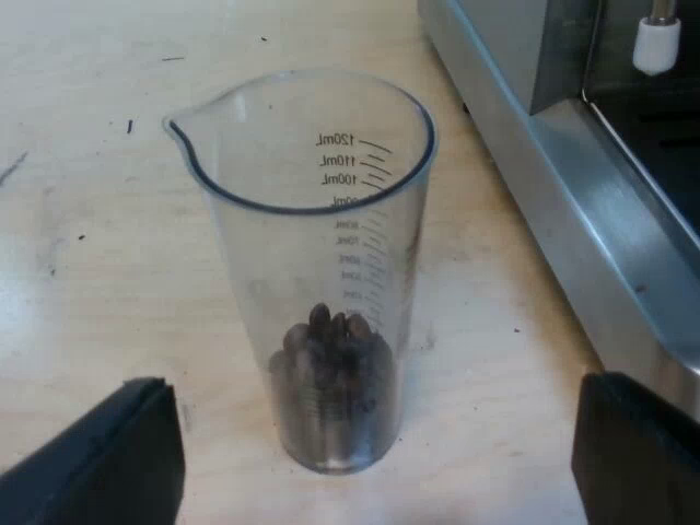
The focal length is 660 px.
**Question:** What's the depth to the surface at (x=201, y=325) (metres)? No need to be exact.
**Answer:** 0.25

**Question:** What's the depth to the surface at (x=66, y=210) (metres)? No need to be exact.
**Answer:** 0.30

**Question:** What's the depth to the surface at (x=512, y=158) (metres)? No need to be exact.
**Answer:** 0.27

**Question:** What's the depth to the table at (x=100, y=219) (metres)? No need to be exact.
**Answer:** 0.30

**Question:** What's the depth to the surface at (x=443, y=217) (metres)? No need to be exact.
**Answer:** 0.29

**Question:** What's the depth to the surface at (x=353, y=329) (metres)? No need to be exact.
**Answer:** 0.16

